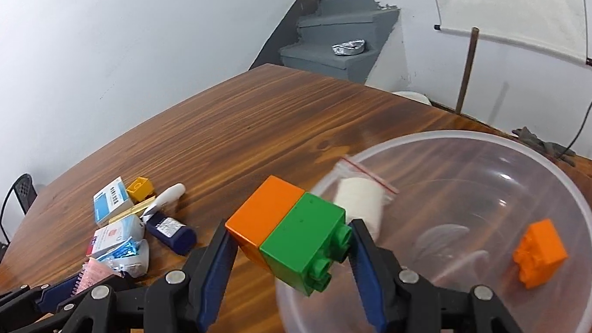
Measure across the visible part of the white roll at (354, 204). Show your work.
True span ≈ 3.5 cm
Edge pixels: (334, 199), (382, 212)
Apparent span = √((382 - 334)² + (212 - 199)²) = 50 px
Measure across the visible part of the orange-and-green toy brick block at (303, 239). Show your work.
True span ≈ 4.6 cm
Edge pixels: (245, 201), (338, 262)
Apparent span = √((338 - 245)² + (262 - 201)²) = 111 px
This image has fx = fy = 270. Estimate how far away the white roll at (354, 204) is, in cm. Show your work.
Distance = focal length · true span / apparent span = 270 · 3.5 / 50 = 18.9 cm
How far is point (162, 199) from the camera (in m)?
0.279
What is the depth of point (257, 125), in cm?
43.7
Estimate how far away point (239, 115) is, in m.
0.502
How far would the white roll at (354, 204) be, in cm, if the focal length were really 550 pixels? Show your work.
Distance = focal length · true span / apparent span = 550 · 3.5 / 50 = 38.5 cm
